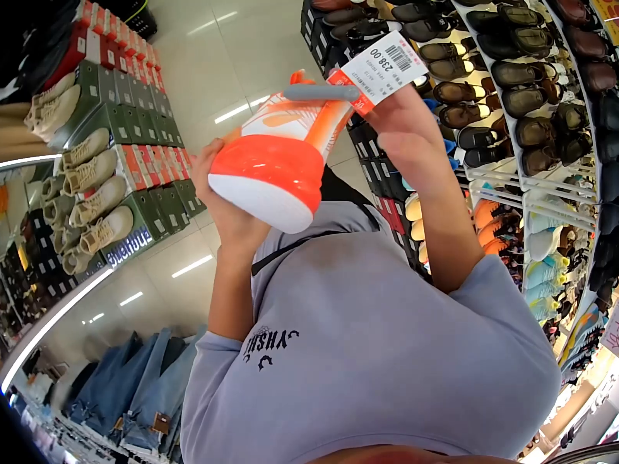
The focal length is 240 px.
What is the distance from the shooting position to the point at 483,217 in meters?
0.925

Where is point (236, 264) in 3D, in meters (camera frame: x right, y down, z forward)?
(-0.090, 0.040, 0.282)

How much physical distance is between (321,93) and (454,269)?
0.276 m

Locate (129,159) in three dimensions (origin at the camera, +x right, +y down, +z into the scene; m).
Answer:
(-0.699, -0.267, 0.688)

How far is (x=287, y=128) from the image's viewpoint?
0.168 metres

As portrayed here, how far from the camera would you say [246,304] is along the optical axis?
12.66 inches

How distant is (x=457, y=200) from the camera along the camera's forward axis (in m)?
0.216

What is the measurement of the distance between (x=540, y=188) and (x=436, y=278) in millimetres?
776

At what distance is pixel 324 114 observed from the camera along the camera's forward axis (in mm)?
173

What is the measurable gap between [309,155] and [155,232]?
0.803m

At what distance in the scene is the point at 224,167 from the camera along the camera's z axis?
171 millimetres

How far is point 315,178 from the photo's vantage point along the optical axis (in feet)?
0.587

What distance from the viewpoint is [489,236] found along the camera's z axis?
3.103ft

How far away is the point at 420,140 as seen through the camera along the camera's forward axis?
0.512ft

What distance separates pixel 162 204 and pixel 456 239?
1.005 metres

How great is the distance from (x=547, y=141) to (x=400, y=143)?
829 mm

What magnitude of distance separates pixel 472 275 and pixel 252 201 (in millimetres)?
292

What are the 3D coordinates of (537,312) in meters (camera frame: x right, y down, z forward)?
(1.106, 0.415, 0.712)
